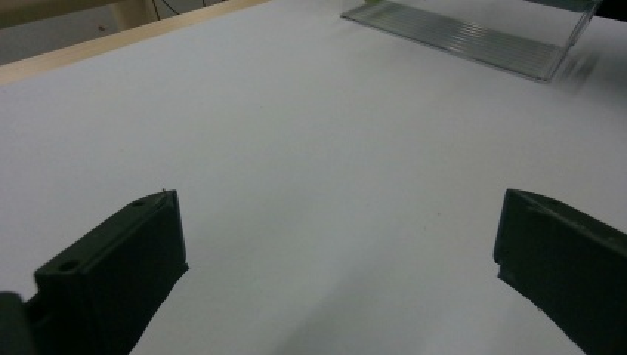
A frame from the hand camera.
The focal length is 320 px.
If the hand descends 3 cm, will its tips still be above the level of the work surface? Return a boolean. true
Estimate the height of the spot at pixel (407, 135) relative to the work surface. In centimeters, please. 0.0 cm
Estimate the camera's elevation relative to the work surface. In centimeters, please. 15.8 cm
